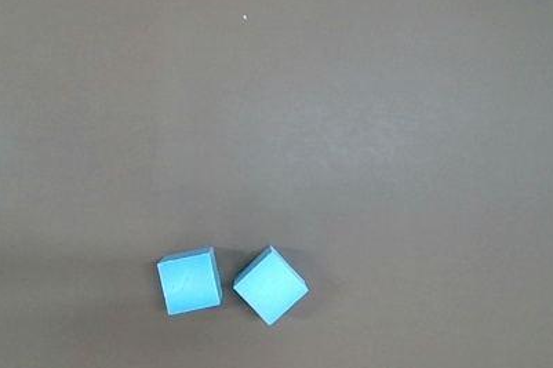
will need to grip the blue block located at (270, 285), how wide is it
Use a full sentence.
The real width of the blue block located at (270, 285) is roughly 2.5 inches.
